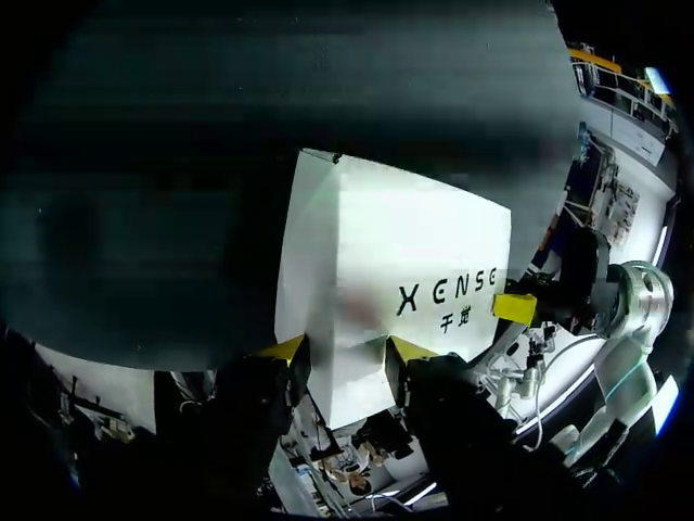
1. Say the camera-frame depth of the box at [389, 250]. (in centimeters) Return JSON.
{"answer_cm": 10.0}
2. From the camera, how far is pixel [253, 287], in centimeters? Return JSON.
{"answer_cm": 14.5}
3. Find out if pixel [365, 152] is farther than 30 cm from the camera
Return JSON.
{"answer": false}
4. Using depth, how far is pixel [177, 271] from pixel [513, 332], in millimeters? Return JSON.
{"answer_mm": 1828}
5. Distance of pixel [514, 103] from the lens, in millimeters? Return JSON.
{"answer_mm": 161}
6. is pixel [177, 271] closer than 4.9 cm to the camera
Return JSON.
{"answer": false}
